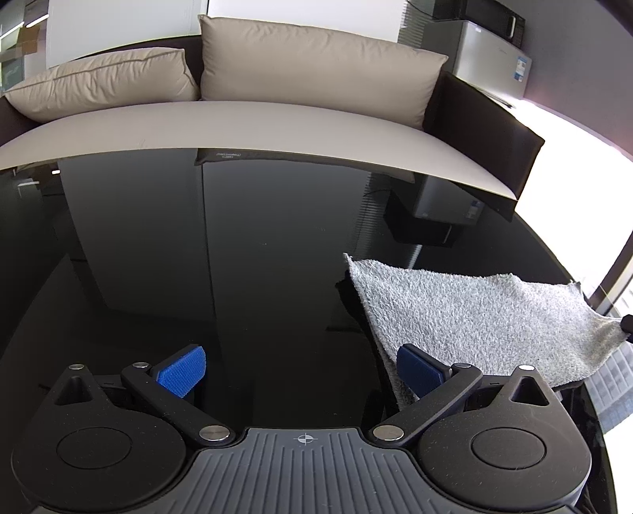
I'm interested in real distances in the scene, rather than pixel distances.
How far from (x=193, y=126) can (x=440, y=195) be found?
1.931 feet

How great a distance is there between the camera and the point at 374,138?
28.48 inches

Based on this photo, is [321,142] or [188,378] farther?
[321,142]

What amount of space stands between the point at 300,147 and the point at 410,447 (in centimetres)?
60.7

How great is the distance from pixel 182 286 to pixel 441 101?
4.403 feet

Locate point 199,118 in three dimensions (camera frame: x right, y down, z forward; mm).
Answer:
(-287, -444, 697)

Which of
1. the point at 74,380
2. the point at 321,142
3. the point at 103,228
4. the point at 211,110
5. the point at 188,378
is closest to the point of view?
the point at 74,380

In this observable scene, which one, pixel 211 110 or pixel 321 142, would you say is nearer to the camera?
pixel 321 142

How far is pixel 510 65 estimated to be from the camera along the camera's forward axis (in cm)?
92.4

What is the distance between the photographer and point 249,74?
35.06 inches

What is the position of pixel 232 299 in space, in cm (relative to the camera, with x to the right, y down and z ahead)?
(-5.1, 1.5, 21.0)

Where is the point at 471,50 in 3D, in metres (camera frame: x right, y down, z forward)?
(0.792, -1.085, 0.915)

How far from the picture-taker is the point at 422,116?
1.049m

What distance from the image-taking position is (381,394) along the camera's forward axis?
0.167 m

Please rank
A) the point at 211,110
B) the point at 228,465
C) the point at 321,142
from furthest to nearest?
the point at 211,110 > the point at 321,142 > the point at 228,465

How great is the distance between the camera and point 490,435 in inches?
2.08

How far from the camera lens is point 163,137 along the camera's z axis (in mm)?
563

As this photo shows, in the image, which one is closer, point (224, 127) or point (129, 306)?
point (129, 306)

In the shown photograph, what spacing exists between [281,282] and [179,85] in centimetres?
106.9

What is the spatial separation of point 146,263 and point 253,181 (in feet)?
0.596

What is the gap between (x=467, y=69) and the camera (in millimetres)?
990

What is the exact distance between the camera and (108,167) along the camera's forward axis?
36.8cm

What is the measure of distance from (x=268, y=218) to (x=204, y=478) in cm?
26.8
